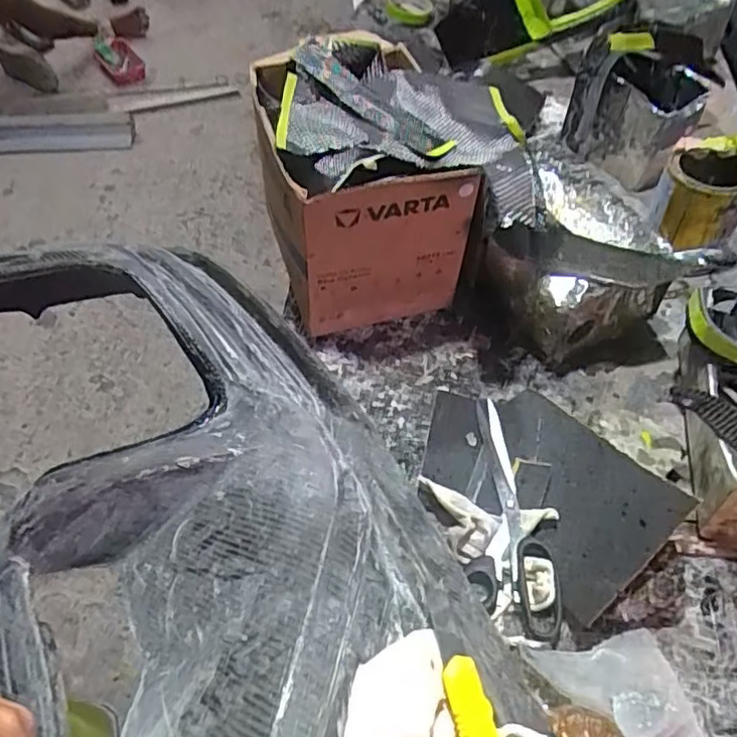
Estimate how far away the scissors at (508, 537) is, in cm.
61.8
